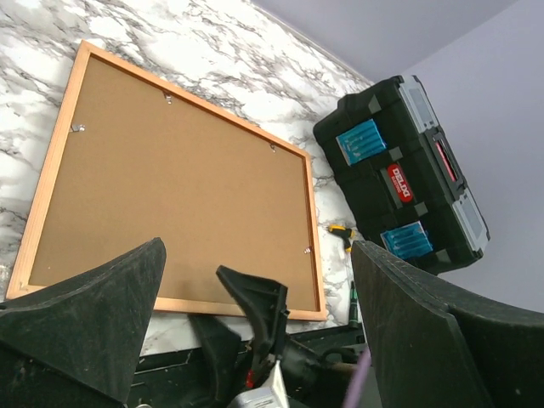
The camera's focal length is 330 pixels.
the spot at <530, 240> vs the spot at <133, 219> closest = spot at <133, 219>
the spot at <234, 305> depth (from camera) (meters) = 0.46
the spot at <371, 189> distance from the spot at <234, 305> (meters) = 0.39
